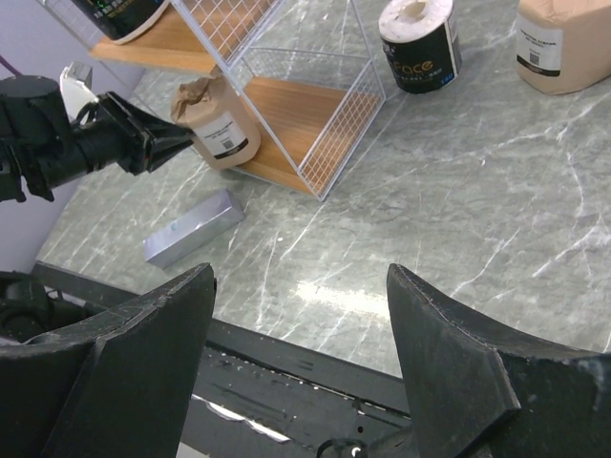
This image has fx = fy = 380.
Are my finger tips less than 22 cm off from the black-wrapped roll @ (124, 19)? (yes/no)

no

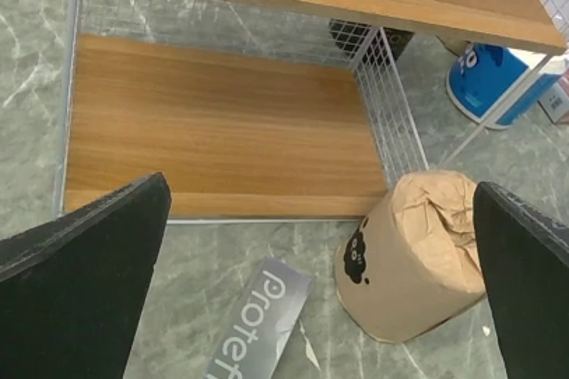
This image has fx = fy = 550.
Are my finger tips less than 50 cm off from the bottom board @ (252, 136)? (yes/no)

yes

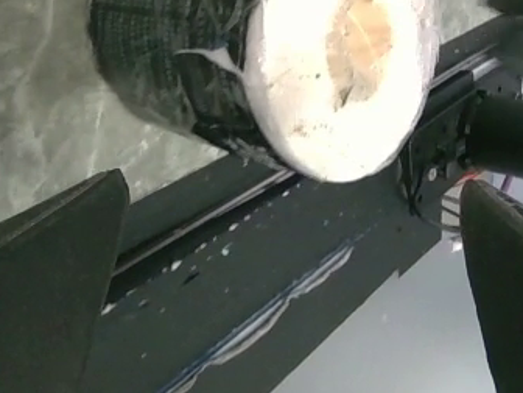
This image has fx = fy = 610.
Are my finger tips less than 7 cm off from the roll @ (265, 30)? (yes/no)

yes

